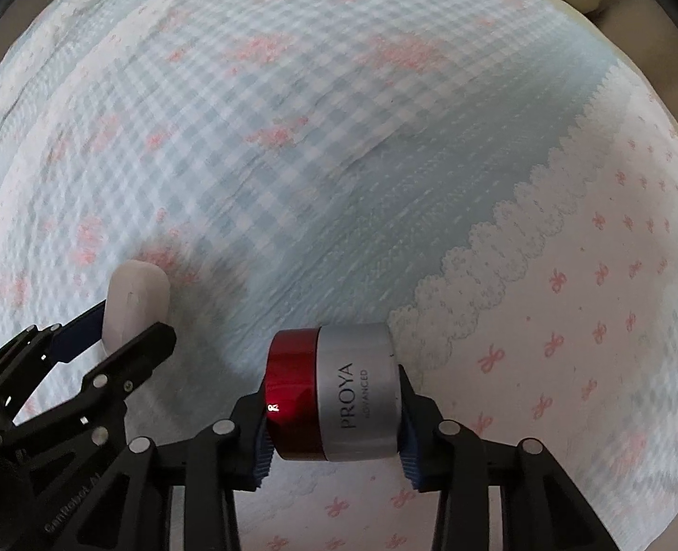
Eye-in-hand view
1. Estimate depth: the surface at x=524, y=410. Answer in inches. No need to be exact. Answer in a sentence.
The scene depth at the surface at x=524, y=410 is 6 inches.
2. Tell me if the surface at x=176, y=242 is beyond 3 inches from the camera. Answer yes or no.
Yes
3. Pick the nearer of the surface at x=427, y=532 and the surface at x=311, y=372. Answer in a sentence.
Looking at the surface at x=427, y=532 and the surface at x=311, y=372, the camera sits closer to the surface at x=311, y=372.
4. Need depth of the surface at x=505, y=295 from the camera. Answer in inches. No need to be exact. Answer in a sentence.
Measured from the camera, the surface at x=505, y=295 is 6 inches away.
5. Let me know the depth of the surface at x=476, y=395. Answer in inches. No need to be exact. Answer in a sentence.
Relative to the camera, the surface at x=476, y=395 sits at a depth of 6 inches.
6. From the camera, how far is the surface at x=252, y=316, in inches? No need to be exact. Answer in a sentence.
The camera is separated from the surface at x=252, y=316 by 7 inches.
